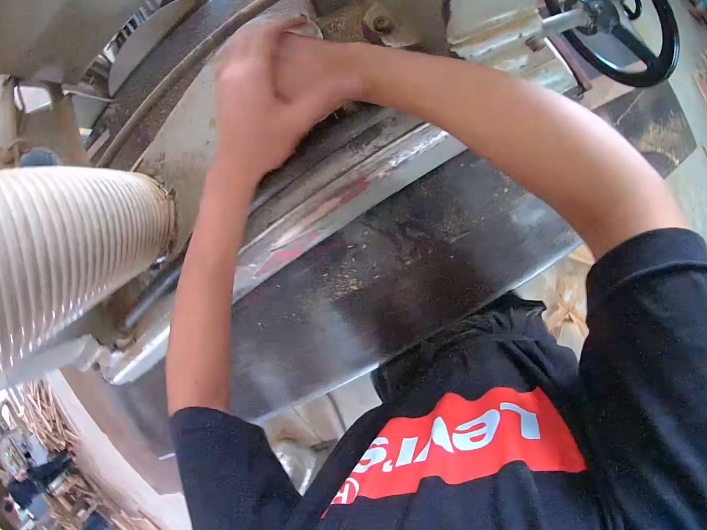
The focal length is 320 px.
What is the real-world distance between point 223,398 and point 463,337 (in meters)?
0.332

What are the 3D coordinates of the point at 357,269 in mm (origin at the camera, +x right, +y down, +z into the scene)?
(6, 7, 511)

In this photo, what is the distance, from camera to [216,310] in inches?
10.41

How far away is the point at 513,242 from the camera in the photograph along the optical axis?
0.465 metres

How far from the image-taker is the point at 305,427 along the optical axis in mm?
1572

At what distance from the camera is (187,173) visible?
32.1 cm

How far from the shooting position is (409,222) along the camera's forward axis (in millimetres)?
489

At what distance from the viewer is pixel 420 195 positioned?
0.477 m

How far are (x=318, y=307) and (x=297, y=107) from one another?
0.367 metres

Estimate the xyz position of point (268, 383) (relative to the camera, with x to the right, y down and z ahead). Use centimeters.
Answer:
(-16.7, 22.9, 56.7)

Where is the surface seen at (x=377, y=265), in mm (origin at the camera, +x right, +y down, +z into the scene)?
(39, 1, 506)

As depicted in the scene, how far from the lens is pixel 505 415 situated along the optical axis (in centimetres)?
18.9

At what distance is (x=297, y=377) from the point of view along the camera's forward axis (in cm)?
55.9

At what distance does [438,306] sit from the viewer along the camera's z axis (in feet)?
1.659
